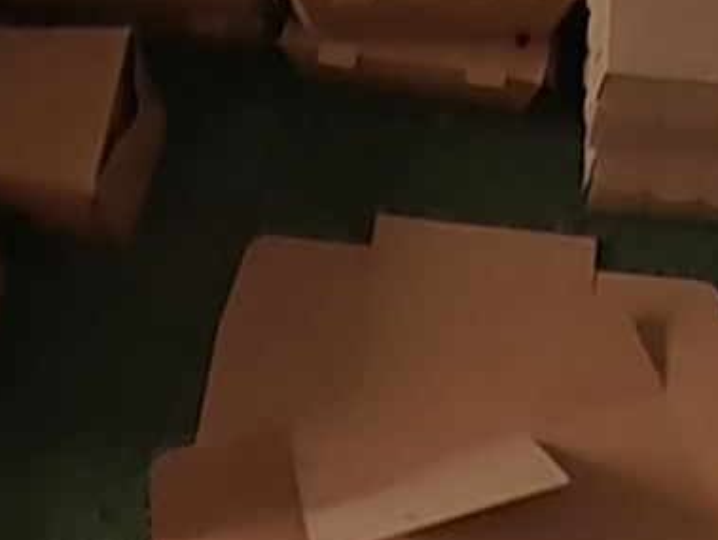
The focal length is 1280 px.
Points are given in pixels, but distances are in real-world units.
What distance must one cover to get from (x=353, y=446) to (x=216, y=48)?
0.828ft

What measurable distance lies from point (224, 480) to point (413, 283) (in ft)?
0.509

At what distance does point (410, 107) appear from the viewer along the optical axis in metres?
0.740

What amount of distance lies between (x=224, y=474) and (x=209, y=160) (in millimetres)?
189

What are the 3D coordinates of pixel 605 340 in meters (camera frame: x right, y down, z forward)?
(0.130, 0.037, 0.676)

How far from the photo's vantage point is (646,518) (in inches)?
24.84

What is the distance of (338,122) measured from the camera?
732 millimetres

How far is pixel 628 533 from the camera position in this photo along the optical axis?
0.628 metres

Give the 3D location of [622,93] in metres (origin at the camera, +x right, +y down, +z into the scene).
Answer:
(0.118, -0.079, 0.573)

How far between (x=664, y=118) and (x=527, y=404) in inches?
6.56

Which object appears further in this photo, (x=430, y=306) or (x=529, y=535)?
(x=430, y=306)

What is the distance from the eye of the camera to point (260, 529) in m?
0.618

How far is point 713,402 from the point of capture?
658 mm

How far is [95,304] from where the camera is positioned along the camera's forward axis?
685 millimetres

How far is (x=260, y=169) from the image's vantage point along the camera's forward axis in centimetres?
72.3

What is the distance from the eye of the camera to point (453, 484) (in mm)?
636

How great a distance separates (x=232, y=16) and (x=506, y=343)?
9.01 inches

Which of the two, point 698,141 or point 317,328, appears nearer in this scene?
point 698,141

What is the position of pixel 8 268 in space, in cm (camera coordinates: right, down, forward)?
(-18.8, -0.1, 68.4)

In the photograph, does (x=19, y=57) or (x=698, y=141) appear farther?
(x=19, y=57)

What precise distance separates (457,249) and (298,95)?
0.425 ft
